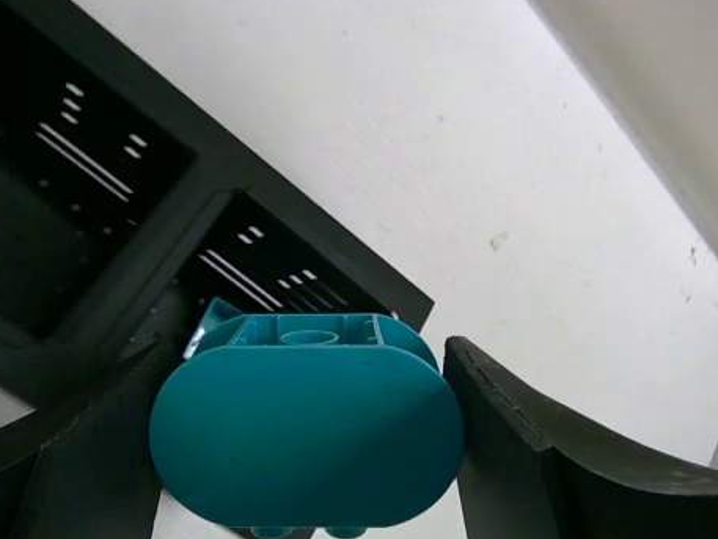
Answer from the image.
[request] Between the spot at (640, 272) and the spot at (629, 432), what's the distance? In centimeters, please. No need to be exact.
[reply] 13cm
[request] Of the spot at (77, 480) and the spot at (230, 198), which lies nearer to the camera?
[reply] the spot at (77, 480)
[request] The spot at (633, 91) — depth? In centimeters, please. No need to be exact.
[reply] 53cm
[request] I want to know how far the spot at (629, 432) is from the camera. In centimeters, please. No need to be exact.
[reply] 46cm
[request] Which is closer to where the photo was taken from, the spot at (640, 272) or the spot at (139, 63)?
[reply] the spot at (139, 63)
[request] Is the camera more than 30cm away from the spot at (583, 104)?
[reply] yes
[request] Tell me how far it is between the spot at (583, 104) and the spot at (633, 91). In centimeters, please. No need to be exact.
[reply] 6cm
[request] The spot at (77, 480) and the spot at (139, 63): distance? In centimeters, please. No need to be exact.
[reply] 15cm
